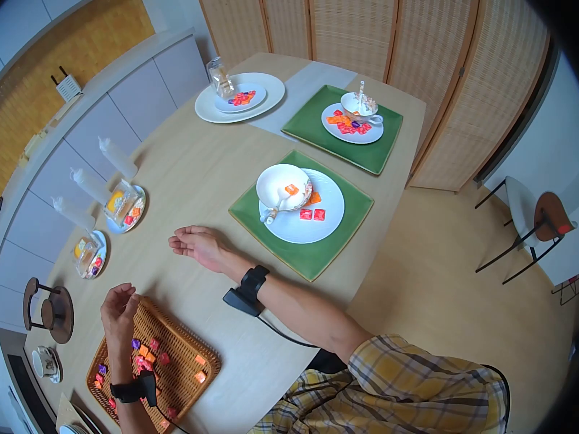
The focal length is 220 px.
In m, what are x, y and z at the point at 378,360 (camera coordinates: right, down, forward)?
(0.121, 0.184, 0.229)

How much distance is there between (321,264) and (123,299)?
39.3 cm

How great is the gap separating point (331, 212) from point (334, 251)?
0.081 m

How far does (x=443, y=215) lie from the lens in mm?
1201

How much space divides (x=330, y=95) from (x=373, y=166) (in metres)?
0.304

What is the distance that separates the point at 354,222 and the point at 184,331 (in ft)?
1.353

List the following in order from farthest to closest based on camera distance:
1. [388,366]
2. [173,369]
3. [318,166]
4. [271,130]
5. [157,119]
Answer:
1. [157,119]
2. [271,130]
3. [318,166]
4. [173,369]
5. [388,366]

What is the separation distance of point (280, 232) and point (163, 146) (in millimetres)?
470

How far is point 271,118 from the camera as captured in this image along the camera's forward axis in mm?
607

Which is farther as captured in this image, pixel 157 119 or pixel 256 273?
pixel 157 119

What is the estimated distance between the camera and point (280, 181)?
0.458 meters

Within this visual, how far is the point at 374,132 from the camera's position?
21.77 inches

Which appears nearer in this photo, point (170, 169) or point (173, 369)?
point (173, 369)

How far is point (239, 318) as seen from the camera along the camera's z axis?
39.1 cm

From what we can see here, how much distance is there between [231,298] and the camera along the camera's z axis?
37.0 cm

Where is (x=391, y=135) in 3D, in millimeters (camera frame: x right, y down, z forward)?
(292, -228, 555)

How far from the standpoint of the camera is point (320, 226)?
43.9cm

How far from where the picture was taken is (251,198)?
1.547 feet

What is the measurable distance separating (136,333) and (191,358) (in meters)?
0.147

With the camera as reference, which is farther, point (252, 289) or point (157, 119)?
point (157, 119)

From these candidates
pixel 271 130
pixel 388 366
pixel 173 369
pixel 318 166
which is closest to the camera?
pixel 388 366

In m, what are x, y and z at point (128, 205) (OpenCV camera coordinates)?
(-0.429, -0.033, 0.486)

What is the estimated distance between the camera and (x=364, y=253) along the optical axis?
441 millimetres
